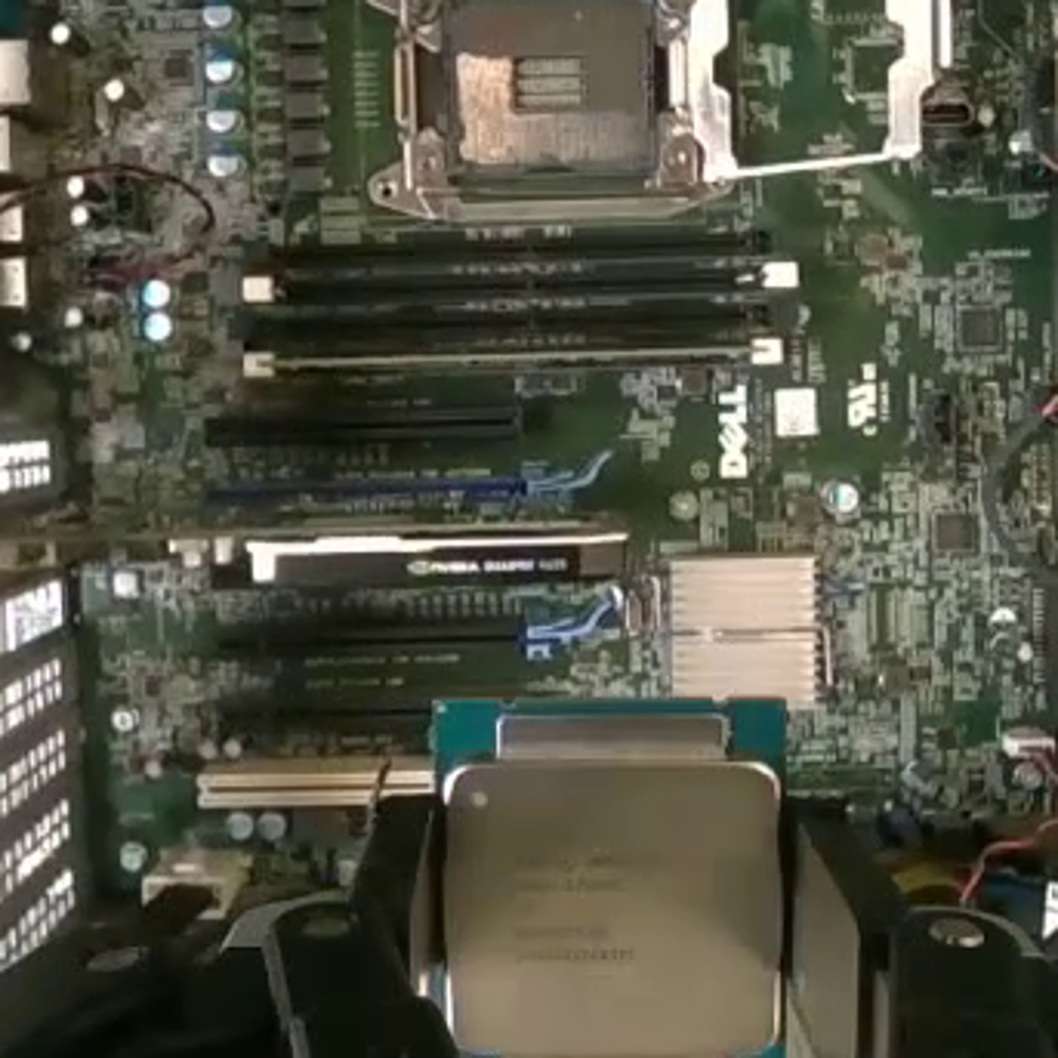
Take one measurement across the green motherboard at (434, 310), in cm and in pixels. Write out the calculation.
Actual size ≈ 28.1 cm
Edges: (69, 324), (1049, 289)
Size in the image = √((1049 - 69)² + (324 - 289)²) = 981 px
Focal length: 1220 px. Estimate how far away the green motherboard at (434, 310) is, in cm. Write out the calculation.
Depth = focal length × actual size / size in the image = 1220 × 28.1 / 981 = 34.9 cm
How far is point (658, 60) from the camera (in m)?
0.343
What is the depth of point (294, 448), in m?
0.353
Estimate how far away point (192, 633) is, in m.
0.356
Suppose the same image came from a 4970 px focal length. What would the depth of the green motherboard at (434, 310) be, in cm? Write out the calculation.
Depth = focal length × actual size / size in the image = 4970 × 28.1 / 981 = 142.4 cm
